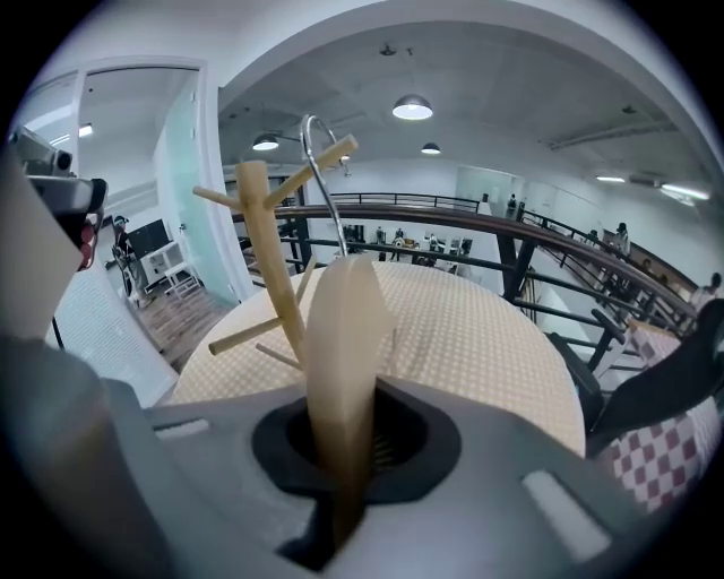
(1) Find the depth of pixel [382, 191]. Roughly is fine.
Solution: 5933 millimetres
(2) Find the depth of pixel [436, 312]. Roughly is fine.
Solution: 463 millimetres
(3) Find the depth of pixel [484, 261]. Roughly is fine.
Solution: 778 millimetres
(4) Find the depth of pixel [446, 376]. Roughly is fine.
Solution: 301 millimetres
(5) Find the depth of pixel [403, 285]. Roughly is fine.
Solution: 603 millimetres
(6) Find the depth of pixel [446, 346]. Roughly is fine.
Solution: 361 millimetres
